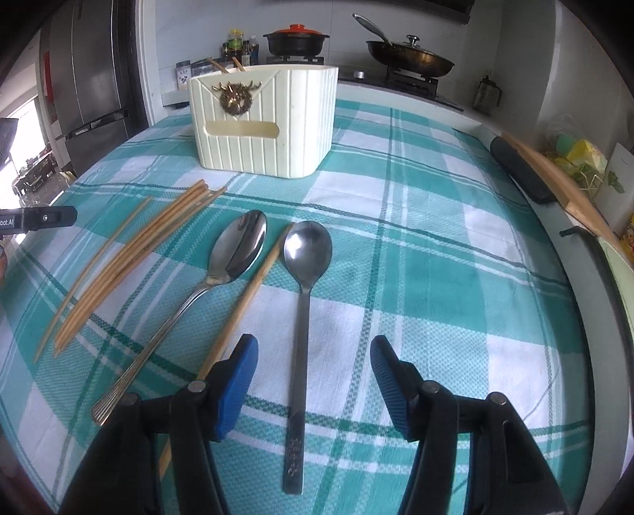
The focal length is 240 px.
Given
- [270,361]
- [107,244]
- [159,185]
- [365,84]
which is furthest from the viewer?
[365,84]

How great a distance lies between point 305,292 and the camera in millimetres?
169

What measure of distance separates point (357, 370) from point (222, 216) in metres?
0.178

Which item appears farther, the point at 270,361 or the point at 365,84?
the point at 365,84

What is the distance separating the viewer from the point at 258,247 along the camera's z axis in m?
0.171

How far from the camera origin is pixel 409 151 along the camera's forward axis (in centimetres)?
34.1

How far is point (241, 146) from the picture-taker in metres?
0.239

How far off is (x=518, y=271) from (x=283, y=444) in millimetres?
267

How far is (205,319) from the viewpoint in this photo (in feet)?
0.494

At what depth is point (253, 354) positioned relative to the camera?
108 mm

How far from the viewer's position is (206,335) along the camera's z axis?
14.4 cm

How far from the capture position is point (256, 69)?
0.253 metres

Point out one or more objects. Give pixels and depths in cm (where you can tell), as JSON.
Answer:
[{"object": "teal-and-white checked tablecloth", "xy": [416, 258], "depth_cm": 19.4}, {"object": "black pot", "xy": [295, 40]}, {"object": "lidded wok", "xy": [410, 56]}, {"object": "stray chopstick", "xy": [257, 279], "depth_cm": 16.8}, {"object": "grey fridge", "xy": [90, 79]}, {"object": "flat-handled spoon", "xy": [302, 317], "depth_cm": 15.6}]

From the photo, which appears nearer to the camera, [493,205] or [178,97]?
[493,205]

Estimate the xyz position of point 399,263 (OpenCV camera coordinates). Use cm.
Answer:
(7.0, -0.8, 18.9)

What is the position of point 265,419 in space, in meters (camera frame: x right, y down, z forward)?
(-0.026, 0.080, 0.115)

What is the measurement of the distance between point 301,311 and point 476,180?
0.352 metres

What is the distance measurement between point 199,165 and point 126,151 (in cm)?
27.6
